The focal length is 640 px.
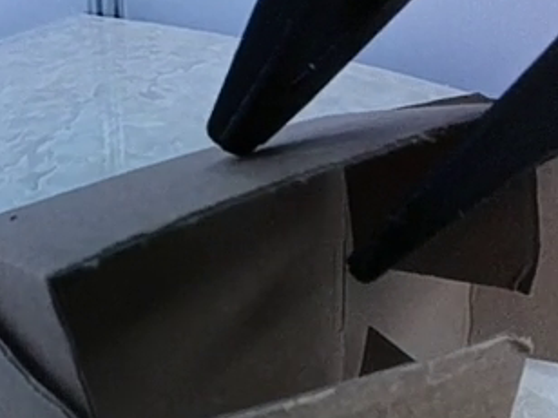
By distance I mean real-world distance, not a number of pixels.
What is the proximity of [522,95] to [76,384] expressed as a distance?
0.066 meters

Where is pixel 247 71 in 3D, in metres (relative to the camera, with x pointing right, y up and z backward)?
(-0.005, 0.021, -0.098)

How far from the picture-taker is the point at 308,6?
90 mm

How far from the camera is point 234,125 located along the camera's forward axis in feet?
0.343

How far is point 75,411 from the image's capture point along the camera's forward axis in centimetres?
6.7

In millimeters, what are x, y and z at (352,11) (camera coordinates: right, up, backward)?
(13, 32, -102)

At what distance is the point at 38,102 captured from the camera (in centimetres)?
43.5

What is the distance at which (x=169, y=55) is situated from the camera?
1.776ft

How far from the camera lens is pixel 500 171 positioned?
0.285 ft

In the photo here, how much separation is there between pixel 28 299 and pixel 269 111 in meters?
0.052

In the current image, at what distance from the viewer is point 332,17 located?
0.096m

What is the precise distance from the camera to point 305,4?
0.296ft

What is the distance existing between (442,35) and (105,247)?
1.840 ft

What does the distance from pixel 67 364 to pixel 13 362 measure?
0.049ft

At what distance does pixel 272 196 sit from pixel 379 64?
0.554m

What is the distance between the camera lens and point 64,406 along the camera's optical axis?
2.67 inches

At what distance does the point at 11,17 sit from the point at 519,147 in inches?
25.38

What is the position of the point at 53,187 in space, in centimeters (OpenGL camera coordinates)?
(-11.9, 1.3, -32.6)
